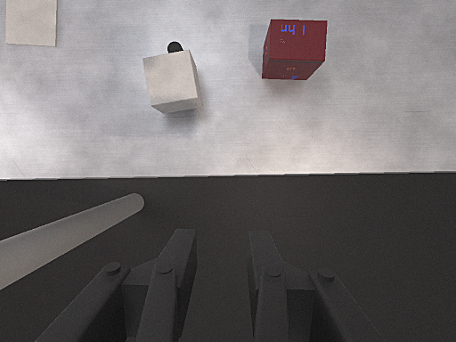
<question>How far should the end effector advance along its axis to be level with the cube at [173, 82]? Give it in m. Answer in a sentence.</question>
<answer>In the pointing direction, the distance still to close between the jaws and the cube at [173, 82] is 0.23 meters.</answer>
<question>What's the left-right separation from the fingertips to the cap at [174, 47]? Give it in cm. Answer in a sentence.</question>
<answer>Centering the tool tip on the cap at [174, 47] calls for a sideways translation of 7 centimeters left.</answer>
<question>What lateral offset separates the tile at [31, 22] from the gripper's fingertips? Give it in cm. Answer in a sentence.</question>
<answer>The lateral offset of the tile at [31, 22] from the gripper fingertips is 27 centimeters left.</answer>
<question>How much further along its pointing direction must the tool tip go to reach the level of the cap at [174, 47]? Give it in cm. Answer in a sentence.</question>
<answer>The gripper's remaining advance to be level with the cap at [174, 47] is 28 centimeters.</answer>
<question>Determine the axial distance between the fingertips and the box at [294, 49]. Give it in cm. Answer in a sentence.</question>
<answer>For the fingertips to be even with the box at [294, 49], the arm must advance 22 centimeters.</answer>
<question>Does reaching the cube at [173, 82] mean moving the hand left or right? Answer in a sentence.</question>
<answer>With respect to the fingers, the cube at [173, 82] is located on the left.</answer>
